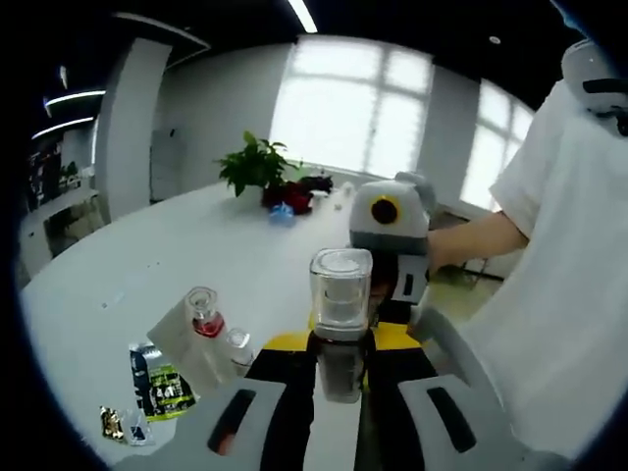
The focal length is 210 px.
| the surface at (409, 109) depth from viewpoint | 71.7 in. |
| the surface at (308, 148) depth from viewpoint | 83.5 in. |
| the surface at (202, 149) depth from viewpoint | 84.5 in. |
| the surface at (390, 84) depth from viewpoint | 68.3 in. |
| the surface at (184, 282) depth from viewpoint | 16.5 in. |
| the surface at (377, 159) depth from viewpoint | 82.7 in. |
